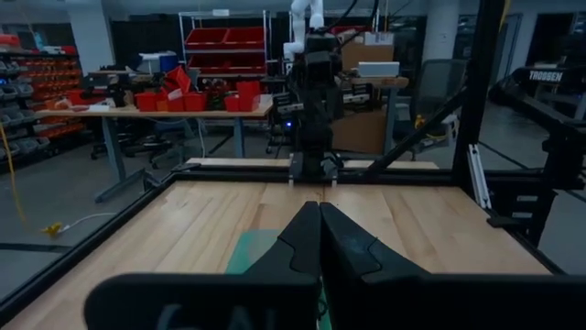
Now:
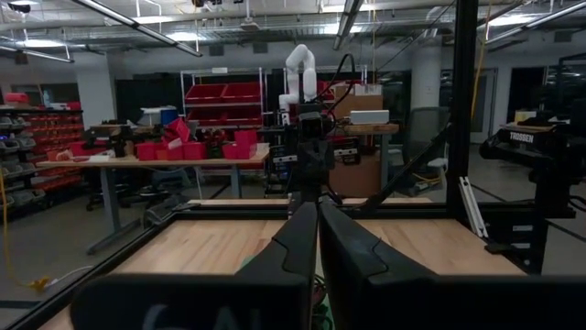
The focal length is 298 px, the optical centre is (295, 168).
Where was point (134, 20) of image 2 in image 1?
out of view
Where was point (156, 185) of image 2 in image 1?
[159, 135]
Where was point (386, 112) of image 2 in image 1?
[397, 64]
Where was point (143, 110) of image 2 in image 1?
[141, 56]
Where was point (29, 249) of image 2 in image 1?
[40, 196]
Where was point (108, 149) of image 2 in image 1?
[107, 99]
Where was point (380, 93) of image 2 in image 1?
[391, 43]
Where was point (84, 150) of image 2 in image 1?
[83, 99]
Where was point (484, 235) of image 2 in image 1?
[488, 206]
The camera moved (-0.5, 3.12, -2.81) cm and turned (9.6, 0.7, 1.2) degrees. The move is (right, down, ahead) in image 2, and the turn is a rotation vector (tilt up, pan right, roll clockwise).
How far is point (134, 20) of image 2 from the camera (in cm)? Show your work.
Same point in image 1: out of view, so can't triangulate
Depth by eye ≈ 382.9 cm
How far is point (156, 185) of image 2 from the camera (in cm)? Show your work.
Same point in image 1: (159, 135)
Lens distortion: small
Corrected for the turn = (159, 135) rotated by (-9.6, -0.7, -1.2) degrees = (155, 188)
Shift in y = 188 - 185 = 3 px, too small to triangulate
Depth by eye ≈ 371.6 cm
